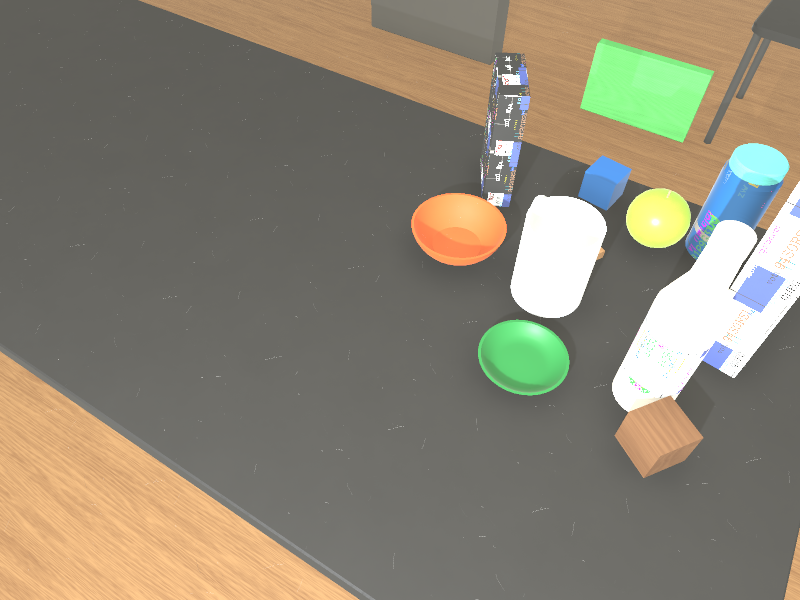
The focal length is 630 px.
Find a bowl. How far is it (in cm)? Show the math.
Position in the image: (458, 228)
Endpoints: (412, 229), (506, 229)
Apparent span = 506 - 412 = 94 px
Physical span ≈ 11.4 cm
Depth = focal length · physical span / apparent span = 630 · 11.4 / 94 = 76.4 cm
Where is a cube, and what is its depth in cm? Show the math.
Position in the image: (604, 182)
Endpoints: (585, 173), (622, 191)
Apparent span = √((622 - 585)² + (191 - 173)²) = 41 px
Physical span ≈ 5.6 cm
Depth = focal length · physical span / apparent span = 630 · 5.6 / 41 = 86.0 cm
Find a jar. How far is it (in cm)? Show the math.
Position in the image: (739, 192)
Endpoints: (712, 189), (760, 219)
Apparent span = √((760 - 712)² + (219 - 189)²) = 57 px
Physical span ≈ 6.1 cm
Depth = focal length · physical span / apparent span = 630 · 6.1 / 57 = 67.4 cm
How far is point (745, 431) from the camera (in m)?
0.626
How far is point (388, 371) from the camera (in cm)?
66.6
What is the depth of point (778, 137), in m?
2.430
